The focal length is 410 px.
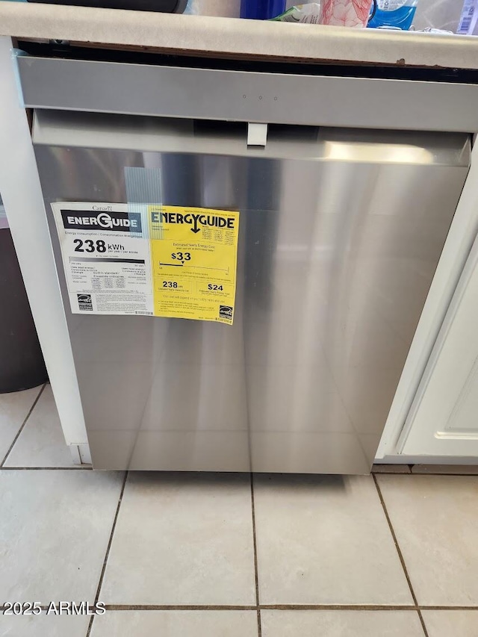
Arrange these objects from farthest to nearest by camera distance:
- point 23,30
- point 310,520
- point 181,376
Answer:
point 310,520, point 181,376, point 23,30

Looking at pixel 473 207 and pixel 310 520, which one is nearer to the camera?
pixel 473 207

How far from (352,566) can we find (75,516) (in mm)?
638

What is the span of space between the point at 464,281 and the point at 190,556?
795 millimetres

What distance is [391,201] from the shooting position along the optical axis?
663mm

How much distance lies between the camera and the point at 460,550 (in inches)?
37.3

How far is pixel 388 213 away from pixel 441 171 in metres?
0.10

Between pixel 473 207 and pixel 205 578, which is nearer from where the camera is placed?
pixel 473 207

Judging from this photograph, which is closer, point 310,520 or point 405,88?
point 405,88

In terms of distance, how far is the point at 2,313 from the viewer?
1.16 metres

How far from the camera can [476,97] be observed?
1.99 feet

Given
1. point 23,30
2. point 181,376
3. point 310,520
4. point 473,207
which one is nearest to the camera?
point 23,30

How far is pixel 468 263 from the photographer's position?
28.8 inches

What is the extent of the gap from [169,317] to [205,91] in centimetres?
37

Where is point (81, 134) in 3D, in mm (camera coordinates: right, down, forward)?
(-237, -277, 622)

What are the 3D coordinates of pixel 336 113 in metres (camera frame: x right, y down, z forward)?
(0.14, -0.30, 0.61)

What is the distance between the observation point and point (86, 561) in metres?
0.89

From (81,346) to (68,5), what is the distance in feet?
1.76

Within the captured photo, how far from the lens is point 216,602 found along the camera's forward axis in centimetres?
83

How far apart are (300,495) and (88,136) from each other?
92 cm

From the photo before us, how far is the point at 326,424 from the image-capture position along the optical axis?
91cm

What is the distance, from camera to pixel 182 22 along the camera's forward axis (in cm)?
55

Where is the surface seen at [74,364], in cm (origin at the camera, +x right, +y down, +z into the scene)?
(-34, 9, 85)
